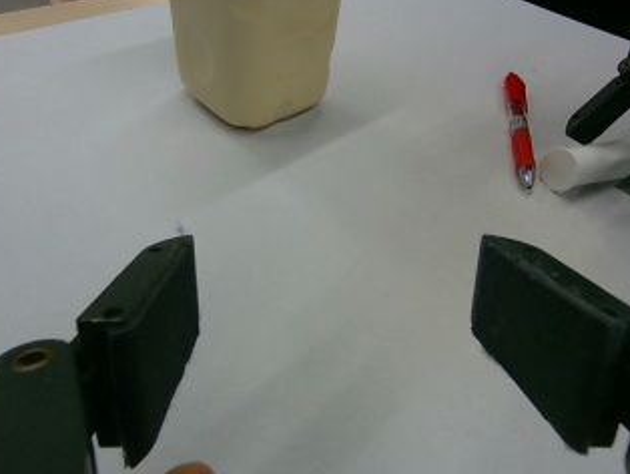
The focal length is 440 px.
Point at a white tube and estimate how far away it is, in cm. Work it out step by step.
Position in the image: (574, 167)
Edges: (601, 146), (605, 179)
Size in pixels = √((605 − 601)² + (179 − 146)²) = 33 px
Actual size ≈ 2.1 cm
Distance = focal length × actual size ÷ size in pixels = 440 × 2.1 ÷ 33 = 28.0 cm
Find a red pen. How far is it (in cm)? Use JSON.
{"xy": [514, 87], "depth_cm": 34.6}
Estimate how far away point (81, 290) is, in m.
0.197
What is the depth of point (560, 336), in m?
0.076
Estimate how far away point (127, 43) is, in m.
0.361
